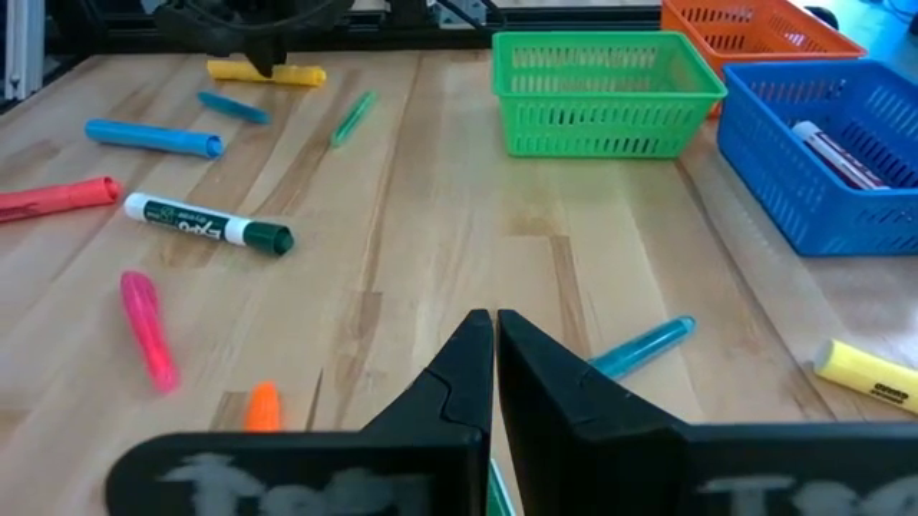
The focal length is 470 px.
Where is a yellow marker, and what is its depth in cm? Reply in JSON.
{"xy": [881, 379], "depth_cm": 19.8}
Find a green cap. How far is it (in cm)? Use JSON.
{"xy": [268, 237], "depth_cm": 27.4}
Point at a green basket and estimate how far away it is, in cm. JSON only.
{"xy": [617, 98], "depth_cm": 30.4}
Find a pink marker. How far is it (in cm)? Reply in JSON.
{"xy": [138, 291], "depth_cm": 25.2}
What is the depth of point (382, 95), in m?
0.43
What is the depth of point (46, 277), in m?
0.27
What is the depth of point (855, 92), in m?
0.33
